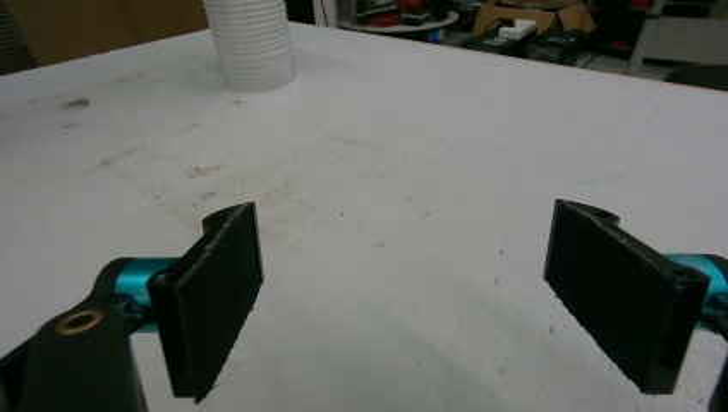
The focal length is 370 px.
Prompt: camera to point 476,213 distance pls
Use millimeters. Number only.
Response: 198

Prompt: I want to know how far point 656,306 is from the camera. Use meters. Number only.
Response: 0.065

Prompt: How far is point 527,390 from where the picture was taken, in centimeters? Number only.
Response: 12.5

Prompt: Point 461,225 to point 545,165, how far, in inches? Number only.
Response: 3.3

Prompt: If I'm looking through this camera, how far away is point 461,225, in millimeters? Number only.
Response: 191

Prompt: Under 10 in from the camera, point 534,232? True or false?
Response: True.

